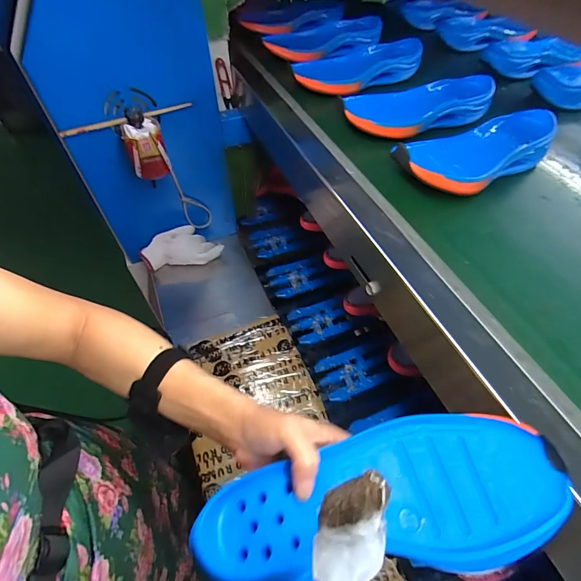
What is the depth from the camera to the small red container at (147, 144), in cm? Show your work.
Edge pixels: (132, 108), (159, 179)
Real size parallel to the image plane: about 13.8 cm
Size in the image = sqrt((159 - 132)^2 + (179 - 108)^2) = 76 px
Focal length: about 340 px
Depth = focal length * real size / size in the image = 340 * 13.8 / 76 = 61.7 cm
